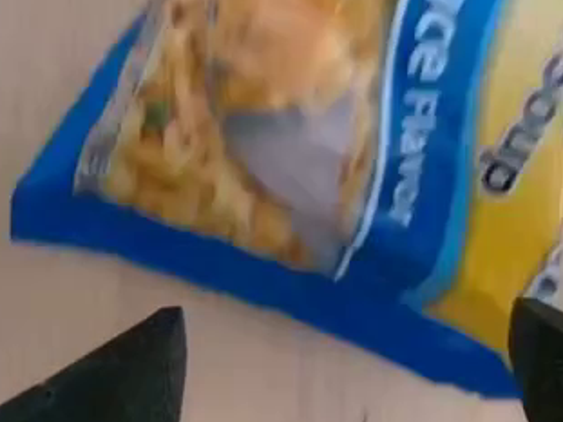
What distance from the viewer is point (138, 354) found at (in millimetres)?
84

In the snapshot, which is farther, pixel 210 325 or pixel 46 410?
pixel 210 325

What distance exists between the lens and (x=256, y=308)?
0.469ft

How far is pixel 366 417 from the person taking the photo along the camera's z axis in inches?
6.02

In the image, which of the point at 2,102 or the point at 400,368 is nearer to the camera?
the point at 2,102

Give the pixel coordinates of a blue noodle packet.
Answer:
(364, 151)

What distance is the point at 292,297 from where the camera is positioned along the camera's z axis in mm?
141

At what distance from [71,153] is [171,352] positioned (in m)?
0.055

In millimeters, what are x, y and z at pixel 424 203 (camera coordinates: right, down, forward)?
(29, -1, 121)

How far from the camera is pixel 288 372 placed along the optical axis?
0.146m

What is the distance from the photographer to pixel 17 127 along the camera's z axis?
12.6 cm

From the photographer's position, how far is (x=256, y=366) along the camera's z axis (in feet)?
0.469

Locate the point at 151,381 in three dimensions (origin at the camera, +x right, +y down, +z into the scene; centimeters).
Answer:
(-1.9, 2.5, 8.5)

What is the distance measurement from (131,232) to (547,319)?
0.284ft

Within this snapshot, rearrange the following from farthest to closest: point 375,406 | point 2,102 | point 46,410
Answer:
1. point 375,406
2. point 2,102
3. point 46,410

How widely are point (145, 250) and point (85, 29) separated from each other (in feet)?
0.164

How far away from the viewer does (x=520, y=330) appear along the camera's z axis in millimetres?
99

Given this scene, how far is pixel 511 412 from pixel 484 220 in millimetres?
79
